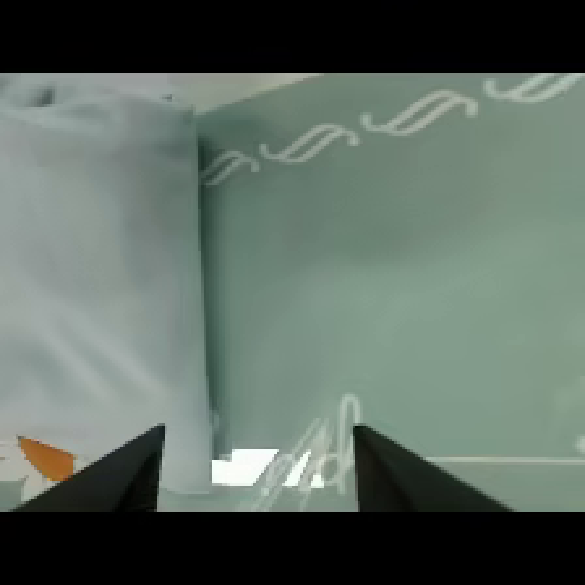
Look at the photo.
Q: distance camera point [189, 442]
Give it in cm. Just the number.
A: 25.9
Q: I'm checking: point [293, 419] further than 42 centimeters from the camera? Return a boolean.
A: False
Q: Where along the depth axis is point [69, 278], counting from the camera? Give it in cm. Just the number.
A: 25.5
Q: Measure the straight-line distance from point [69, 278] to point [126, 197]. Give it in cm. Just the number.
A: 5.0
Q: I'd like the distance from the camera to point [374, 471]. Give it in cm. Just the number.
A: 17.2
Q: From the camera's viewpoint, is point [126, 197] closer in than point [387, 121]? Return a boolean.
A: False
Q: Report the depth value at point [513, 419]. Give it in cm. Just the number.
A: 19.0
